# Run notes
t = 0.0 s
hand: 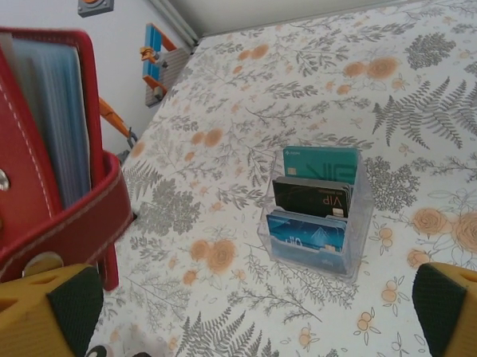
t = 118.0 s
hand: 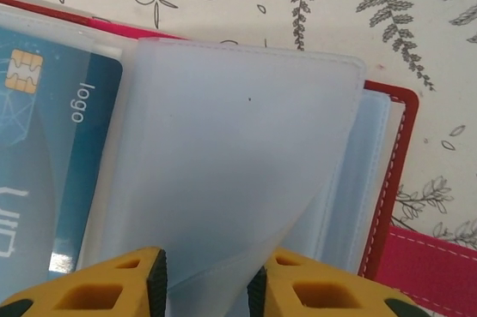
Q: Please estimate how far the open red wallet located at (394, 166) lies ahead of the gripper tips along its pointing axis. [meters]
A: Around 0.023m.
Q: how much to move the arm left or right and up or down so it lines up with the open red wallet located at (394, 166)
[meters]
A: Right 0.059m; up 0.017m.
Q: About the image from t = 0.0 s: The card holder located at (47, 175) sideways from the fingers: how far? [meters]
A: Left 0.067m.
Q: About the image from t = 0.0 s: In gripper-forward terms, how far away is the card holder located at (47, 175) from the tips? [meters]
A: Around 0.019m.
